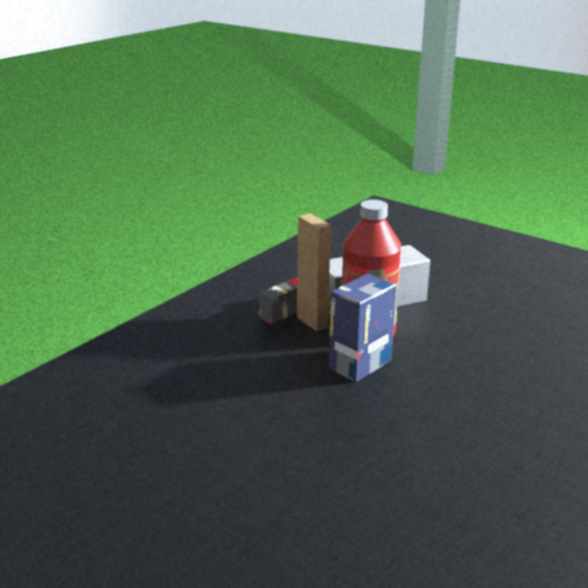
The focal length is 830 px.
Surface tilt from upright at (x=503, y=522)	90 deg
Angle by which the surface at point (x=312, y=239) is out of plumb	0 deg
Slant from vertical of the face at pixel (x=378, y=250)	33 deg
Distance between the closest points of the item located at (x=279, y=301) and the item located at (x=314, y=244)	0.9 centimeters
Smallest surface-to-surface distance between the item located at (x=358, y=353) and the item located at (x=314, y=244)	6.4 centimeters
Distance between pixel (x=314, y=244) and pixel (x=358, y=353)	15.0 centimeters
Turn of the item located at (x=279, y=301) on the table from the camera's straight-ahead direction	46 deg
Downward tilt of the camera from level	27 deg
